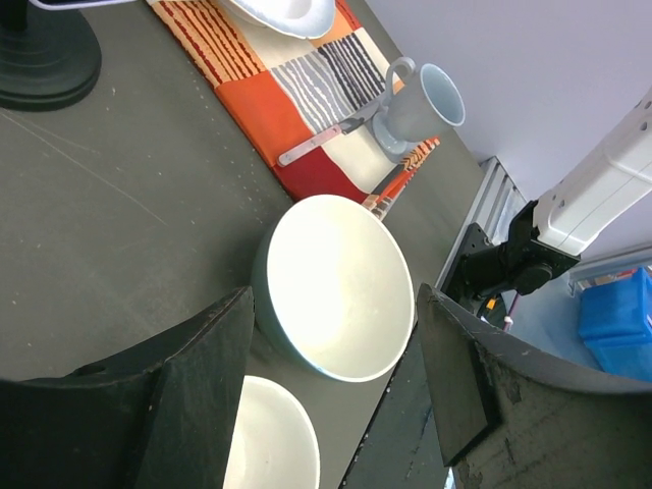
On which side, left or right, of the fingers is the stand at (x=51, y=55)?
Hmm, left.
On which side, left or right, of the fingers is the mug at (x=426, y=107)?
Hmm, right.
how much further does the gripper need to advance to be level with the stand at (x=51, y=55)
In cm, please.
That'd be 20.9 cm.
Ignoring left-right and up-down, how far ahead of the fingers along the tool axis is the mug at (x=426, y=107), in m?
Still 0.348 m.
